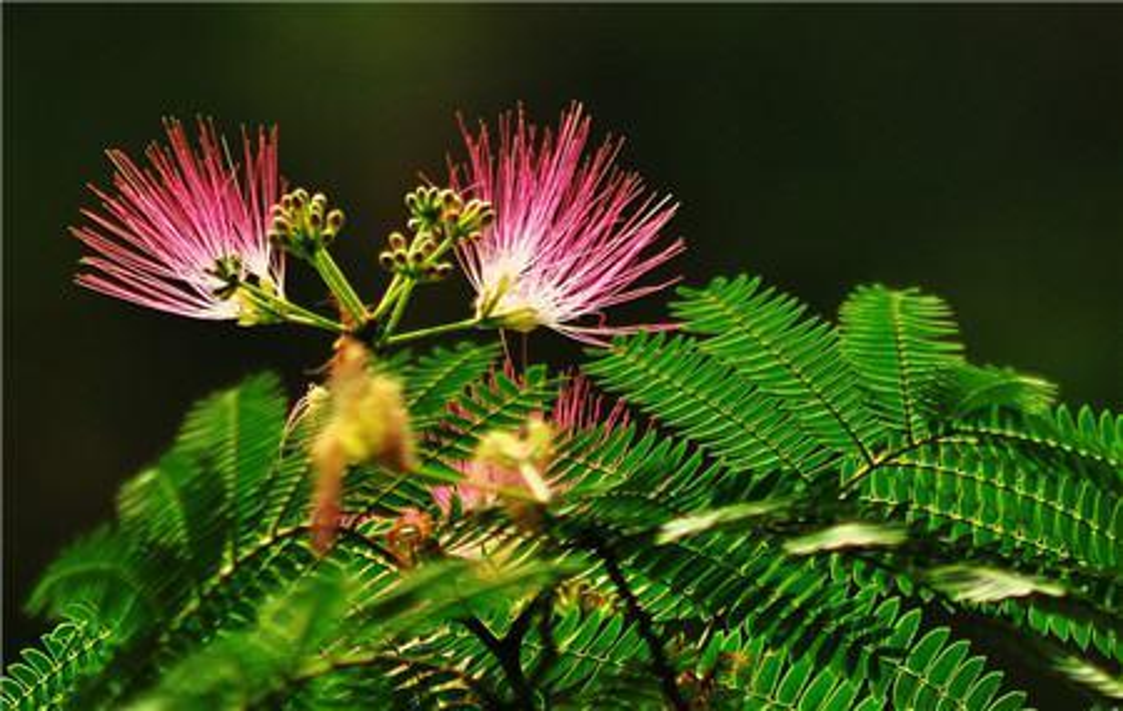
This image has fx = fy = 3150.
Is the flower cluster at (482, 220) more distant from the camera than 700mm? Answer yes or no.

No

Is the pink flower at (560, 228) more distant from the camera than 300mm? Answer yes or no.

Yes

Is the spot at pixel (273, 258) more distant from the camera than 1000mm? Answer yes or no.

No

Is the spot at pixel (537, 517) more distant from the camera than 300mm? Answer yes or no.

Yes

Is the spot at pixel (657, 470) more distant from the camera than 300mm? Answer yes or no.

Yes

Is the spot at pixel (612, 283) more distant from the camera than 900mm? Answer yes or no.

No

